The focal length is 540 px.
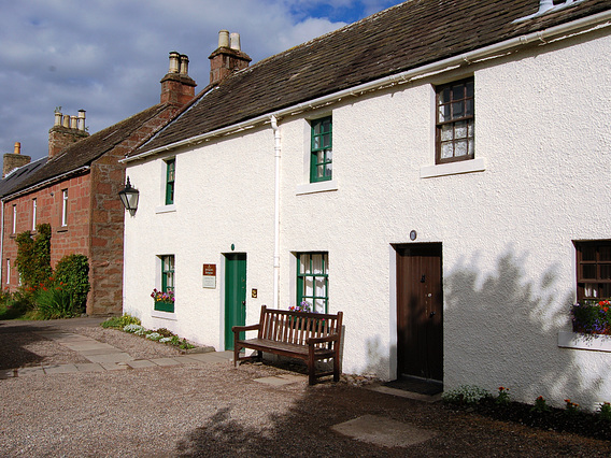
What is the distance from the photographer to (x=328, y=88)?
9.45 meters

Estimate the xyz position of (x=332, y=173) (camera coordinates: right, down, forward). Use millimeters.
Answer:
(479, -965, 9311)

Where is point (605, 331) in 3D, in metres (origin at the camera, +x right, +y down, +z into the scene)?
(3.31, 1.13, 5.83)

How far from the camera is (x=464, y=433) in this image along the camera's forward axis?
5.83 meters

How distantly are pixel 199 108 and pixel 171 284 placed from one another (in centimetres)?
503

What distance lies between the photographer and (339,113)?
927cm

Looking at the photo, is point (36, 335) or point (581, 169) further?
point (36, 335)

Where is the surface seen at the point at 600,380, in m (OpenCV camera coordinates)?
(3.28, 1.68, 5.87)

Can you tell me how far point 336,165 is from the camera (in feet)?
30.4

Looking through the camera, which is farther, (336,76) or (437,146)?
(336,76)

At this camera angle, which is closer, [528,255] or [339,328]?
[528,255]

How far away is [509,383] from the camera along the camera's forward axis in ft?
21.8

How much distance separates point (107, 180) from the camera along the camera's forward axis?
1810cm

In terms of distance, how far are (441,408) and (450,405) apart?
14cm

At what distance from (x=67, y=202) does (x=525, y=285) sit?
59.2 feet

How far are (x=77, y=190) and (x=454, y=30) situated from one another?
15.0 metres

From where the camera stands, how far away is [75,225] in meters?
18.9

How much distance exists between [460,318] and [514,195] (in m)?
1.80

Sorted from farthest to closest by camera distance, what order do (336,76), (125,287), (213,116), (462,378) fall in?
(125,287) → (213,116) → (336,76) → (462,378)

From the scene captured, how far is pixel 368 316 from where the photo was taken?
849 centimetres

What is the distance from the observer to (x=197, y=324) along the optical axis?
12.5 m

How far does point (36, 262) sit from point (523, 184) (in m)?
20.4

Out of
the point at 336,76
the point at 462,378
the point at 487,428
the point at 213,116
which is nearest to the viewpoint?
the point at 487,428
